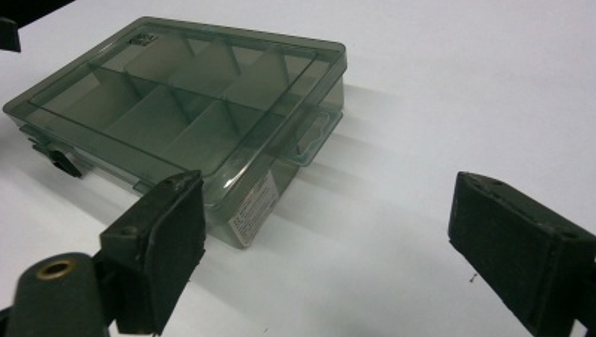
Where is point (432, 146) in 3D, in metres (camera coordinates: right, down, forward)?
(0.081, -0.013, 0.195)

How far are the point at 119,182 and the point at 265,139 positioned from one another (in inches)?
4.96

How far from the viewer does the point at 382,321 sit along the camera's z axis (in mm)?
139

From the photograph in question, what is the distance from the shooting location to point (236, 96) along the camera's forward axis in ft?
0.64

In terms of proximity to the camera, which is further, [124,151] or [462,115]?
[462,115]

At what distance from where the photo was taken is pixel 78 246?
7.47 inches

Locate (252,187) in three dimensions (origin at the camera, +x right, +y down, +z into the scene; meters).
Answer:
(-0.021, 0.009, 0.153)

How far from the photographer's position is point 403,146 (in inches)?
7.82

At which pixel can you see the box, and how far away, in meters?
[185,102], 0.213 meters

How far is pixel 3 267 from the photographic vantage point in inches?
7.45

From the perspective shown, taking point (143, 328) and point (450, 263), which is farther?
point (450, 263)

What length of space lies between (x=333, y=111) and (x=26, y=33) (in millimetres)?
480

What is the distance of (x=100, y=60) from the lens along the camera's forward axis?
0.836 ft

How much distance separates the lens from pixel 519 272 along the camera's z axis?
0.07 m

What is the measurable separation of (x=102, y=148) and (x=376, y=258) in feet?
0.50

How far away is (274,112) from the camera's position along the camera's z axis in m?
0.17

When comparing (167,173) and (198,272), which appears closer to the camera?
(167,173)

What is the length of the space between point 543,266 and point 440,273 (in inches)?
3.46
